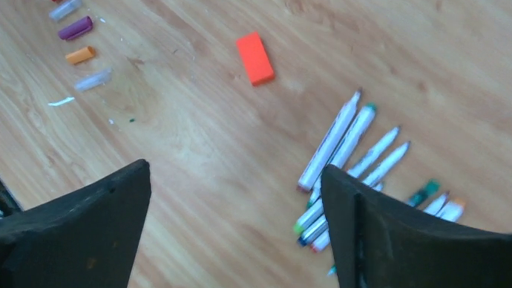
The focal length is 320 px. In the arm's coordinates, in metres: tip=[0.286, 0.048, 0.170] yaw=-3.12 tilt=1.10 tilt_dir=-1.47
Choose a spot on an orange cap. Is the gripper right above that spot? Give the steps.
Orange cap: at (81, 55)
Going straight down, the gripper lands at: (268, 185)
Offset right in the image ≈ -0.210 m
Offset up in the image ≈ 0.147 m
Image right, in the arm's axes = (cos(yaw), sin(yaw)) = (cos(-3.12), sin(-3.12)) = (-1.000, -0.022)
Image up, in the arm's axes = (-sin(yaw), cos(yaw)) = (0.022, -1.000)
Move = offset right · image right + offset up · image up = -0.210 · (-1.000, -0.022) + 0.147 · (0.022, -1.000) = (0.213, -0.142) m
Goal = tip + move = (0.286, 0.048) + (0.213, -0.142) = (0.499, -0.094) m
Distance to move = √(0.213² + (-0.142)²) = 0.256 m
Lined up (within 0.02 m)? 0.256 ≥ 0.02, so no
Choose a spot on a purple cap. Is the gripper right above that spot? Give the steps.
Purple cap: at (81, 27)
Going straight down, the gripper lands at: (268, 185)
Offset right in the image ≈ -0.213 m
Offset up in the image ≈ 0.182 m
Image right, in the arm's axes = (cos(yaw), sin(yaw)) = (cos(-3.12), sin(-3.12)) = (-1.000, -0.022)
Image up, in the arm's axes = (-sin(yaw), cos(yaw)) = (0.022, -1.000)
Move = offset right · image right + offset up · image up = -0.213 · (-1.000, -0.022) + 0.182 · (0.022, -1.000) = (0.217, -0.177) m
Goal = tip + move = (0.286, 0.048) + (0.217, -0.177) = (0.503, -0.129) m
Distance to move = √(0.217² + (-0.177)²) = 0.280 m
Lined up (within 0.02 m)? 0.280 ≥ 0.02, so no
